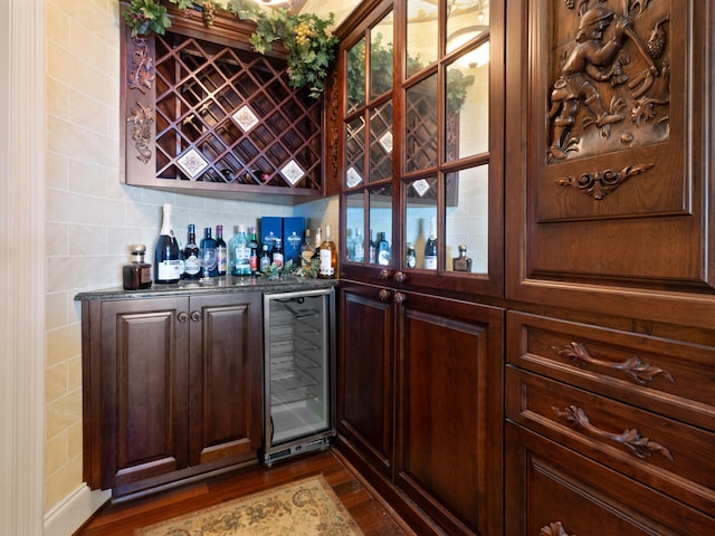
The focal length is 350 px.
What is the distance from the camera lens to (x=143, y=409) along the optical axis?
1.59m

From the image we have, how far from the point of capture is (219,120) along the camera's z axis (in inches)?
78.1

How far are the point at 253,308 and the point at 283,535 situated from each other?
97 centimetres

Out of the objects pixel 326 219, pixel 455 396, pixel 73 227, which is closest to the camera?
pixel 455 396

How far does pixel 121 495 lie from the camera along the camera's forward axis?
1.62m

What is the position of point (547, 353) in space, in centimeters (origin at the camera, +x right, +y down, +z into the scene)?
(50, 22, 93)

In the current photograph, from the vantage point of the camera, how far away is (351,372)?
1.87 metres

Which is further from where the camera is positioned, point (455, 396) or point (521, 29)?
point (455, 396)

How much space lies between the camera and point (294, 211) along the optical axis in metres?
2.61

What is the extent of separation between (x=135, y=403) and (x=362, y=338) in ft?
3.48

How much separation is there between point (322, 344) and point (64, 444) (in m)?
1.17

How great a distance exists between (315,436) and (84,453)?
3.44 ft

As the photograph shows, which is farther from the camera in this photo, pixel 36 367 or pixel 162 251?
pixel 162 251

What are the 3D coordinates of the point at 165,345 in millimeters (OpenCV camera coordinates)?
(-880, 357, 1622)

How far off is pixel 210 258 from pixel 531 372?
186 centimetres

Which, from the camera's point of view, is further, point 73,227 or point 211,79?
point 211,79

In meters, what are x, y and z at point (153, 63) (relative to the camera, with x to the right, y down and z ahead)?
(-1.00, -1.01, 1.73)

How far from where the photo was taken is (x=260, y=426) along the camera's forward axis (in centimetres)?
184

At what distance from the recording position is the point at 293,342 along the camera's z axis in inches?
84.0

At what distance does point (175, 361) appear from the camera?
64.6 inches

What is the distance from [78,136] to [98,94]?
24 centimetres

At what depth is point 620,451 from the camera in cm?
78

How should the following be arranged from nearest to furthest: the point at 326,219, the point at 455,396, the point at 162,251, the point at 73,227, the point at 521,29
the point at 521,29 < the point at 455,396 < the point at 73,227 < the point at 162,251 < the point at 326,219
